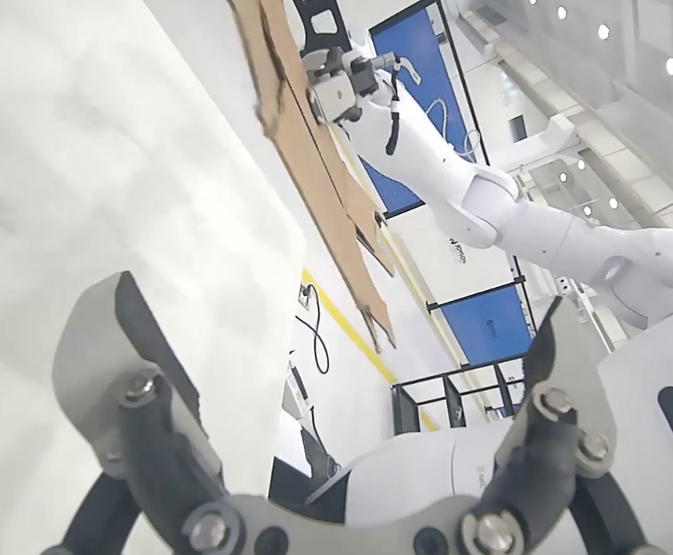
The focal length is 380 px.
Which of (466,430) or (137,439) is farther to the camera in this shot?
(466,430)

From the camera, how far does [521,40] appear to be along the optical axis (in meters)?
5.656

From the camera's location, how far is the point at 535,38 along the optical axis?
5508 millimetres

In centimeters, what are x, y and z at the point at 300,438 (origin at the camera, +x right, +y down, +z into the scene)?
(-9.3, 41.6, 96.4)

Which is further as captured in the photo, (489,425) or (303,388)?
(303,388)

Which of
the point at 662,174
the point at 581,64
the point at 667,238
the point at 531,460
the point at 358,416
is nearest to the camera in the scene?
the point at 531,460

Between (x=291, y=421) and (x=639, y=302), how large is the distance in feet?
2.617

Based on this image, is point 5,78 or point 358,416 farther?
point 358,416

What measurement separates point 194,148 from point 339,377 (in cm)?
168.6

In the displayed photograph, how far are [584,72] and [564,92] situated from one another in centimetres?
36.9

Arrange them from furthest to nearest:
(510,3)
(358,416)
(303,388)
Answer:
1. (510,3)
2. (358,416)
3. (303,388)

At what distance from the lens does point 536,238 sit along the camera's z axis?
0.525 metres

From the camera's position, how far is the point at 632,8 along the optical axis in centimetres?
391.3

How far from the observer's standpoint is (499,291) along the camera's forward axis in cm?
400.2

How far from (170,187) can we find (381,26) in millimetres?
2784

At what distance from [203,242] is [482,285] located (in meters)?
4.166

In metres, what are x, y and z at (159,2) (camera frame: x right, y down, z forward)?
(-0.809, -1.256, 1.697)

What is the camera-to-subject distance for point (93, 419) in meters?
0.075

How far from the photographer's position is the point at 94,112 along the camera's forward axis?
394mm

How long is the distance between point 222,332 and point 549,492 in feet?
1.480

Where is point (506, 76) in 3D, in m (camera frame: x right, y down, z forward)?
(2.705, -3.193, 5.739)

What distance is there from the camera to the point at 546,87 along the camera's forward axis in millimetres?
5537

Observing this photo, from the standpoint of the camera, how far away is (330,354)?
2.027 meters
